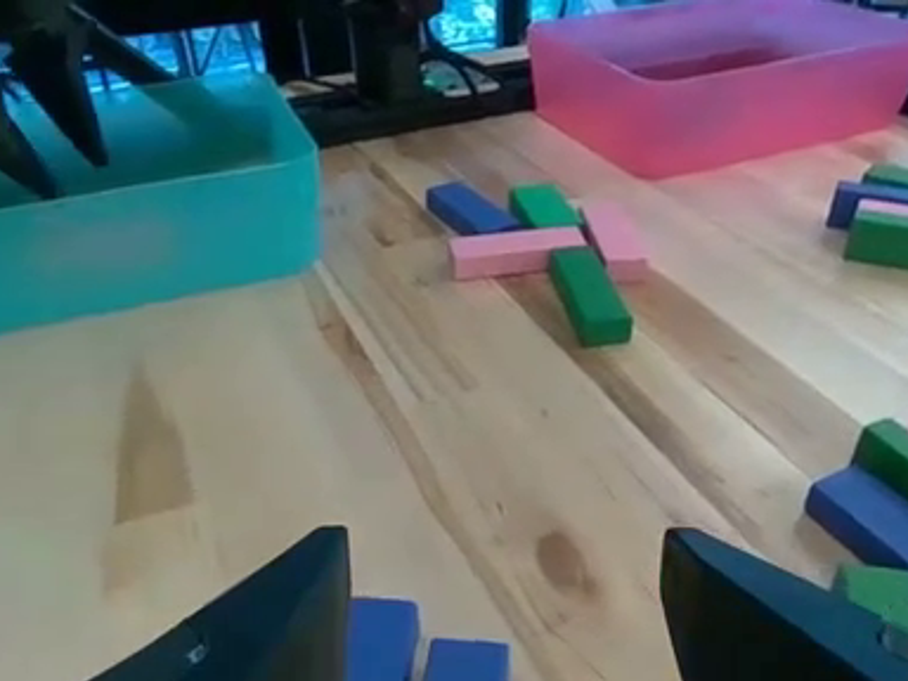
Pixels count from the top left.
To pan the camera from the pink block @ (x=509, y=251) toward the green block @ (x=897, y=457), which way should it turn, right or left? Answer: right
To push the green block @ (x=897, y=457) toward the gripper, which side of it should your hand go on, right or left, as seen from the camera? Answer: right
